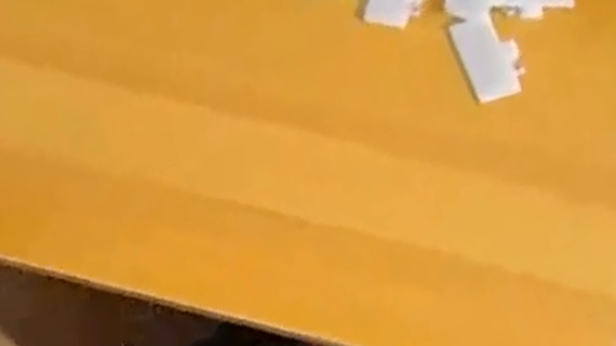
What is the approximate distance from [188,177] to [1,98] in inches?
4.10

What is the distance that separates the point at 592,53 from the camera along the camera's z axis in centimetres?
44.3

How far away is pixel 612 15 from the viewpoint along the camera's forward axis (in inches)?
17.70

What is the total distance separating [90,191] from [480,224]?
194 millimetres

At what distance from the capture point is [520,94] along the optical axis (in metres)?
0.438

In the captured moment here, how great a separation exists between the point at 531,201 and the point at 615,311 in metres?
0.065

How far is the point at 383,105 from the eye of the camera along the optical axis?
1.437ft

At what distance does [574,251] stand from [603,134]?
2.46 inches

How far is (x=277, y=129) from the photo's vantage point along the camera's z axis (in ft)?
1.415

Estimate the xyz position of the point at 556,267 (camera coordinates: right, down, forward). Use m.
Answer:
(0.120, 0.046, 0.411)

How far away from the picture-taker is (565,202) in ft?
1.380

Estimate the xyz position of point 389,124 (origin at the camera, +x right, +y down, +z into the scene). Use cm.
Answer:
(4.2, -2.5, 43.6)

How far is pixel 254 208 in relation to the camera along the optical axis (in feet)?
1.389

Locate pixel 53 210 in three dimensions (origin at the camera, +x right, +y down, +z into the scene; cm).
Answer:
(-12.7, 1.9, 42.2)

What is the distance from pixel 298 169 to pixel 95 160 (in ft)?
0.332

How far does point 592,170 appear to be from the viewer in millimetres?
423

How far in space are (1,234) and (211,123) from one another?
0.392 ft

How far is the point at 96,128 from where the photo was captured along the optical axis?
425 millimetres
